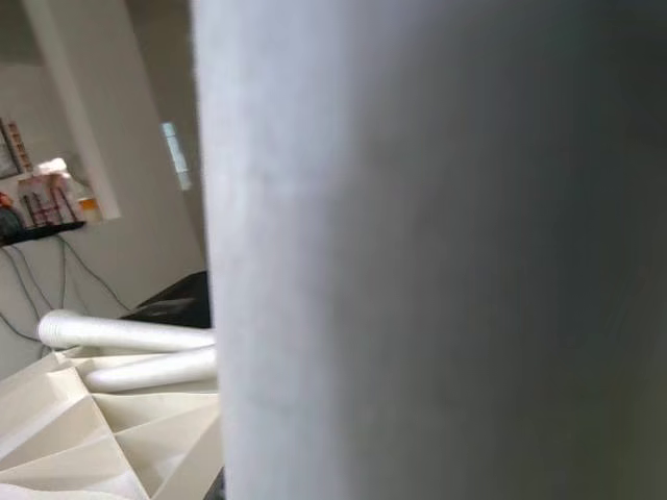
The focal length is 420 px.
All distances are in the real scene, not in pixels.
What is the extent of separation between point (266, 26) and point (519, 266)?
47 millimetres

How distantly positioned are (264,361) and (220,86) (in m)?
0.041

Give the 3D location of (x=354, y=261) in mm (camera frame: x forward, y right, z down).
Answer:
(53, 3, 2)

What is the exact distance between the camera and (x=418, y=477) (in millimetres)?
61

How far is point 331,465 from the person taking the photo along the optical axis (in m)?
0.064

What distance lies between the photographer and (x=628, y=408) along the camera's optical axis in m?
0.068

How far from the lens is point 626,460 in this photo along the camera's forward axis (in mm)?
70

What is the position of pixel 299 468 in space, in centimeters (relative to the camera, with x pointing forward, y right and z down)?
(6.6, -0.5, 3.5)

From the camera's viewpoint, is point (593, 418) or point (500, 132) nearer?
point (500, 132)

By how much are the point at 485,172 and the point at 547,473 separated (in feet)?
0.162

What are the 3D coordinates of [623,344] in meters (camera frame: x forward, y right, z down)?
(0.060, 0.042, 0.014)

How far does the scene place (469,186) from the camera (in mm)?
49

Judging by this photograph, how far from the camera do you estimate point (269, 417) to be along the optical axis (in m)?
0.069

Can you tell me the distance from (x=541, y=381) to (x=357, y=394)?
0.092ft

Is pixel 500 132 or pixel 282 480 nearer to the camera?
pixel 500 132

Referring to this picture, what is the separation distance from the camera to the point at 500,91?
0.046 metres

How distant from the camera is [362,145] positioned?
53mm

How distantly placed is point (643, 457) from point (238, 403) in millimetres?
69

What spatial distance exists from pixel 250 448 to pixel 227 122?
56mm

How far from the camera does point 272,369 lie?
0.061 meters
